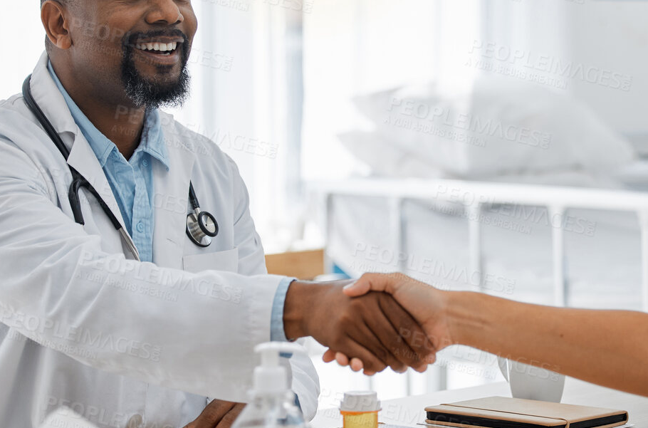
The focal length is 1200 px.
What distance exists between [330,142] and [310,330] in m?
2.62

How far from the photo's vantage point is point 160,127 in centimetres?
206

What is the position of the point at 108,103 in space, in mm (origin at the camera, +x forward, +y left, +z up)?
(2032, 353, 181)

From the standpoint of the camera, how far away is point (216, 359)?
5.06ft

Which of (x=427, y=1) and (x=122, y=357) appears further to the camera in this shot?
(x=427, y=1)

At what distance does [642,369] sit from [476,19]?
10.8ft

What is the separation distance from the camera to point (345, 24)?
419 centimetres

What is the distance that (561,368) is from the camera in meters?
1.43

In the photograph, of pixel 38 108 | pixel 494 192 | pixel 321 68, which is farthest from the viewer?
pixel 321 68

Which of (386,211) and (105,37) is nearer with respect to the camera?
(105,37)

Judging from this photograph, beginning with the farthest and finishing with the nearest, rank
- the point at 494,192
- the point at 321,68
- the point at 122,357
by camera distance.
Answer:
1. the point at 321,68
2. the point at 494,192
3. the point at 122,357

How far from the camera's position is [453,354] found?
294 centimetres

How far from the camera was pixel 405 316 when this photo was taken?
1671 mm

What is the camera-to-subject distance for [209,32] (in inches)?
149

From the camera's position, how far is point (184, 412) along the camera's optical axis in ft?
6.08

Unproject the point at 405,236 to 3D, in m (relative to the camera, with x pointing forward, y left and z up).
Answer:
(3.71, -0.25, -0.07)

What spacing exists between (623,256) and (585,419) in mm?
1842

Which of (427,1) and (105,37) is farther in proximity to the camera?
(427,1)

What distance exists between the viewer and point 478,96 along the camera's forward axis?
12.5ft

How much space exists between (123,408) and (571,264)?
1872 mm

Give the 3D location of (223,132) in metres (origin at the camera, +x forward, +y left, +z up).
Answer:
(3.84, 0.31, 0.25)

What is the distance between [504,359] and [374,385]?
2.24 m

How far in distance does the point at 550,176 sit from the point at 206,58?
1151mm
